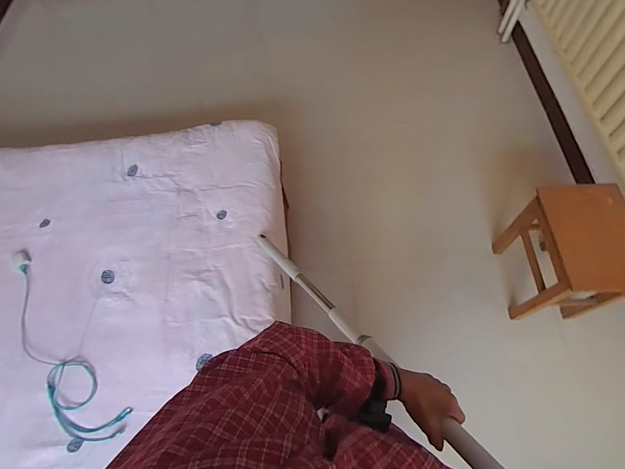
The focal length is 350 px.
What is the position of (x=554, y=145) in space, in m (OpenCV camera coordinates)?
(1.176, -0.431, 1.689)

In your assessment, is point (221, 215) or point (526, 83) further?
point (526, 83)

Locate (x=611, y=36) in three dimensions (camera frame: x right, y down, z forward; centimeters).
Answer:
(112.7, -74.7, 130.7)

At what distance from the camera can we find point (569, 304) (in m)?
1.29

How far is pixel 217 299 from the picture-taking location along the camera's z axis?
95.6cm

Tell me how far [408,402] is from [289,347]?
0.719ft

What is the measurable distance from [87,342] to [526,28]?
7.886ft

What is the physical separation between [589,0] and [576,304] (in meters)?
1.22

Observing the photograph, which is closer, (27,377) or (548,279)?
(27,377)

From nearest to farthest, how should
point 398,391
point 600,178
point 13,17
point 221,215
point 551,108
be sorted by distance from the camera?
point 398,391 → point 221,215 → point 600,178 → point 551,108 → point 13,17

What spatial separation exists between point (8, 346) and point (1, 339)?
0.03m

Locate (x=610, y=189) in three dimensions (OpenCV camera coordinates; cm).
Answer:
(95.0, -14.3, 110.4)

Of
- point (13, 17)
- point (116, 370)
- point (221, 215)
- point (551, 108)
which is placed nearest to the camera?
point (116, 370)

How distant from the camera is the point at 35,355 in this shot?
911 mm

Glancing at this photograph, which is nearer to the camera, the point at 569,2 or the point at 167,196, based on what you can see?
the point at 167,196

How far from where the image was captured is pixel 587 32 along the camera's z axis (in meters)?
1.42

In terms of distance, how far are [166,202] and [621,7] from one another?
5.674 ft

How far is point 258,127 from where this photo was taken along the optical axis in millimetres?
1196

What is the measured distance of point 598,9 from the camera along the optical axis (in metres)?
1.36

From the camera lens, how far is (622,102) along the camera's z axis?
1.27 m

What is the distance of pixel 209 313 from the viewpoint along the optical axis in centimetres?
94.6

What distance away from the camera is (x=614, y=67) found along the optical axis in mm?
1306

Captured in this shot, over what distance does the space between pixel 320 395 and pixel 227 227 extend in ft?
2.24
